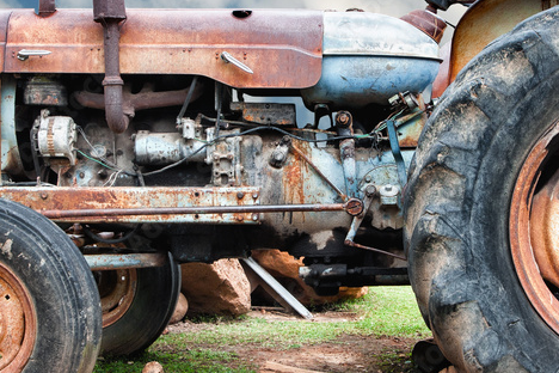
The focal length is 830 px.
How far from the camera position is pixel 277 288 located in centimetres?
503

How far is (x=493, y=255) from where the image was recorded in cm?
313

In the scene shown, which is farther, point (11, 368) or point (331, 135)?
point (331, 135)

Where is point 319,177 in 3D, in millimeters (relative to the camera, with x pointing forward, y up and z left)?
(4277, 46, -206)

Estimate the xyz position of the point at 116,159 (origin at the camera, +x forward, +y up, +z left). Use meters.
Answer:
(4.44, 0.14, 0.86)

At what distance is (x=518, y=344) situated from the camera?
3.06 meters

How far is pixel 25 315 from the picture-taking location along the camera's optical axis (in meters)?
3.61

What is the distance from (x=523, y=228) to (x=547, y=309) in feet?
1.05

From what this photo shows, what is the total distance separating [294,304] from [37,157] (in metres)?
1.73

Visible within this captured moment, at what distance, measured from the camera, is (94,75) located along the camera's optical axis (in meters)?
4.36

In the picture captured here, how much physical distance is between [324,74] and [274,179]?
60 cm

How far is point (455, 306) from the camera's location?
307cm

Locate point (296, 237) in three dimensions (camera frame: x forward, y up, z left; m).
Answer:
(4.34, -0.26, -0.09)

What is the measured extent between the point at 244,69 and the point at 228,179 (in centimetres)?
57

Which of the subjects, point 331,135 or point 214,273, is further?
point 214,273

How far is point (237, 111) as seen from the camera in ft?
14.3

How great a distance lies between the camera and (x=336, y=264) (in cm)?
430

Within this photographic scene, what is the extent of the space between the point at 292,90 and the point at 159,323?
1.82 meters

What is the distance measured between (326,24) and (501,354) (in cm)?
199

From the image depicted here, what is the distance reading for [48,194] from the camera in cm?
408

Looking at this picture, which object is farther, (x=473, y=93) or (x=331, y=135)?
(x=331, y=135)

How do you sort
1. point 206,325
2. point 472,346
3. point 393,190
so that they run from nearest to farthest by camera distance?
point 472,346, point 393,190, point 206,325

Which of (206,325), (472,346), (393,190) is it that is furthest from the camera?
(206,325)
